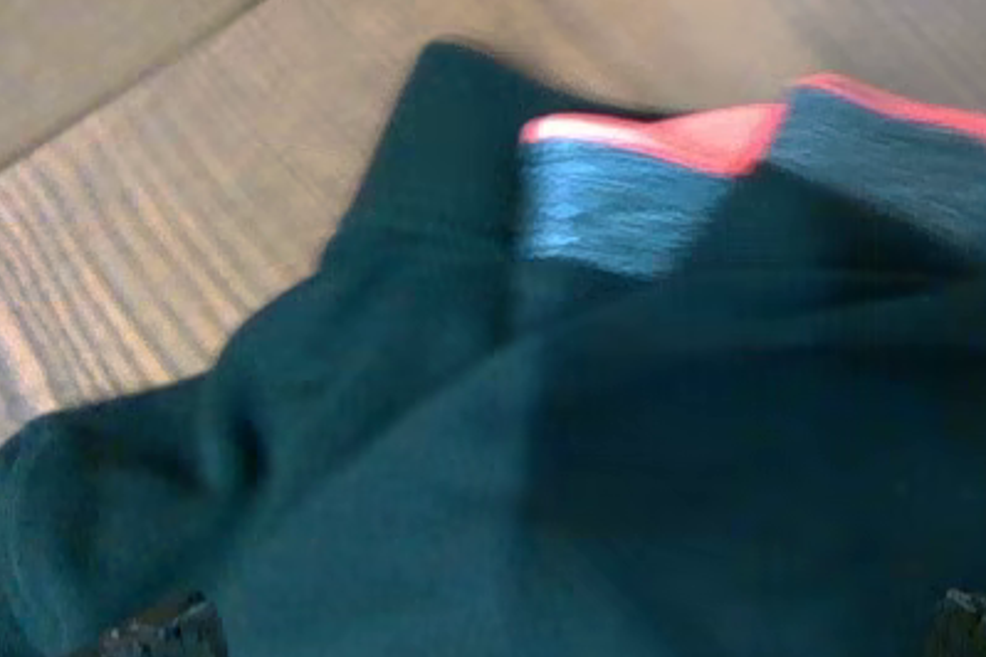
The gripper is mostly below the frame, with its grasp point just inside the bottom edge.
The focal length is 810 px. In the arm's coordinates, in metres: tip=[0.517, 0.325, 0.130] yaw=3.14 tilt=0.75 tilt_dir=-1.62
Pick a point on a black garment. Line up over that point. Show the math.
Black garment: pixel (577, 507)
Spot straight below the gripper: (554, 614)
Error right in the picture ≈ 0.006 m
Error up in the picture ≈ 0.026 m
Picture right, in the arm's axes = (cos(yaw), sin(yaw)) = (cos(3.14), sin(3.14)) = (-1.000, 0.002)
Picture up, in the arm's axes = (-sin(yaw), cos(yaw)) = (-0.002, -1.000)
Move = error right × picture right + error up × picture up = 0.006 × (-1.000, 0.002) + 0.026 × (-0.002, -1.000) = (-0.006, -0.026) m
Target = tip + move = (0.517, 0.325) + (-0.006, -0.026) = (0.511, 0.299) m
Length of the move = √((-0.006)² + (-0.026)²) = 0.027 m
Lined up before the move (within 0.02 m)? 0.027 ≥ 0.02, so no
